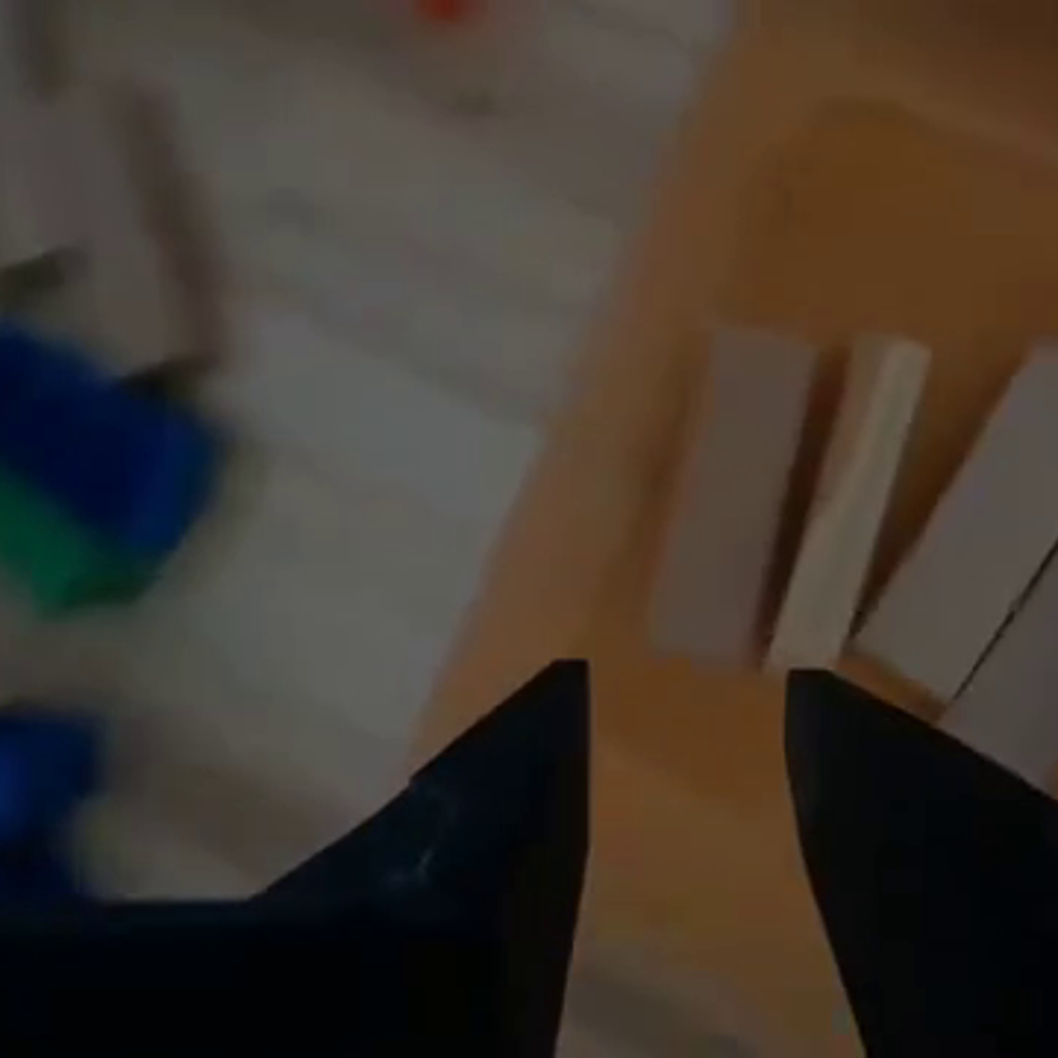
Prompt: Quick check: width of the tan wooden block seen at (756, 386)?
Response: 0.024 metres.

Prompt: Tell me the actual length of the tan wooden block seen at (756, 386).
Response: 0.072 metres.

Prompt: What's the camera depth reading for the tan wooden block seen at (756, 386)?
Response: 0.207 metres.

